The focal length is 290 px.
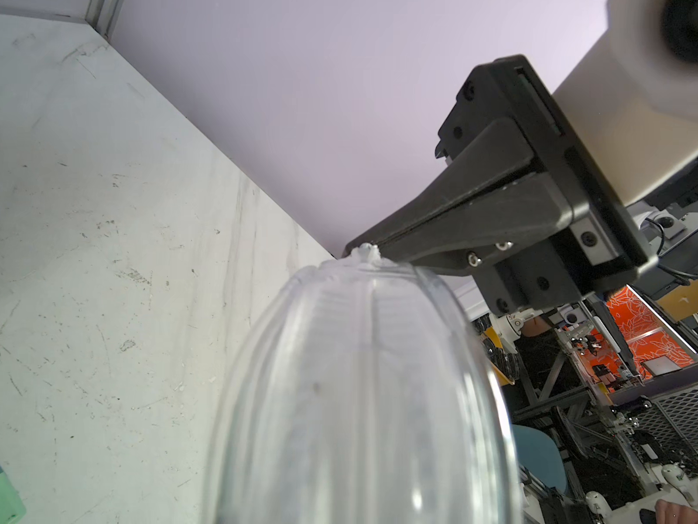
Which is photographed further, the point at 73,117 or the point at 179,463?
the point at 73,117

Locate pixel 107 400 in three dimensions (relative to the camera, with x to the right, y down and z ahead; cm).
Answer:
(-23.3, 12.5, 29.5)

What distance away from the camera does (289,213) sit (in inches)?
30.13

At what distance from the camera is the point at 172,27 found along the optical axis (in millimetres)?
593

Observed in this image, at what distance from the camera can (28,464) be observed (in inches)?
9.52

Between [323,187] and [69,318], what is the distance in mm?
517

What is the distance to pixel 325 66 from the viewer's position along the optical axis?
58.8 cm

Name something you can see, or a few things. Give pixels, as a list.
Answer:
- case (355, 386)

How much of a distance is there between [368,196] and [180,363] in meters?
0.508

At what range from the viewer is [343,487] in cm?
6.0

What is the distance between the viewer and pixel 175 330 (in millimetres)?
375

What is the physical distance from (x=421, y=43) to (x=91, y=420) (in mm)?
692

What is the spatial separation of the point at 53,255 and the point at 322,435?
1.337 feet

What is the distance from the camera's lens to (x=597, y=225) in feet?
0.370

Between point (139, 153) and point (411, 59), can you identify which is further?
point (411, 59)

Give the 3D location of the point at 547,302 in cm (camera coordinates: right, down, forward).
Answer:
(9.4, 1.8, 13.7)

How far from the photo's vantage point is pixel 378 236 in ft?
0.379

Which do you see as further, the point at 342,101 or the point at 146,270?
the point at 342,101
